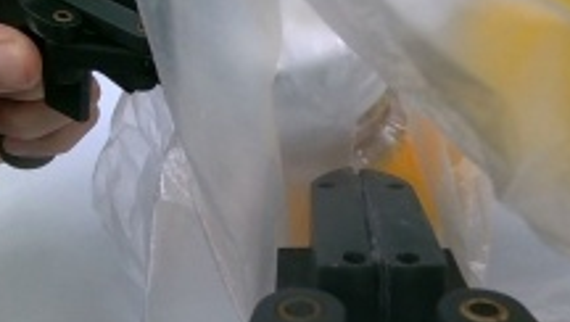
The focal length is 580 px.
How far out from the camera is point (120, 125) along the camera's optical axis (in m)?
0.37

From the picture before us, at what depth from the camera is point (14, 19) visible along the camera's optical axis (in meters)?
0.17

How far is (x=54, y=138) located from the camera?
0.23 m

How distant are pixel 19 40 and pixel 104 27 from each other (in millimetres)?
24

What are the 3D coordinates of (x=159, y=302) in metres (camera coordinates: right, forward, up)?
(-0.058, 0.268, -0.066)

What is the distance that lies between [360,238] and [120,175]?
27.8 cm

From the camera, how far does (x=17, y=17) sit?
168 mm

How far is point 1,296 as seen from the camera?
0.31 meters

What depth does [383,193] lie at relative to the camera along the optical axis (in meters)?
0.10

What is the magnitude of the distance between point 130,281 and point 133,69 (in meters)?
0.15

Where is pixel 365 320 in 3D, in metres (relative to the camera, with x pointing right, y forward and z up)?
(0.011, 0.079, -0.022)

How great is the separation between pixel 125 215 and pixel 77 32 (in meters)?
0.17

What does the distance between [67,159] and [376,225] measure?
1.078 feet

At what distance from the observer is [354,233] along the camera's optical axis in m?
0.09

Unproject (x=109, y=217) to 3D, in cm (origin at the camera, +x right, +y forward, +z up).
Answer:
(-9.8, 32.4, -3.2)

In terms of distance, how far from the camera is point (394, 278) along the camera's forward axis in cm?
7.8

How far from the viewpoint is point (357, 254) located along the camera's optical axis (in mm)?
83
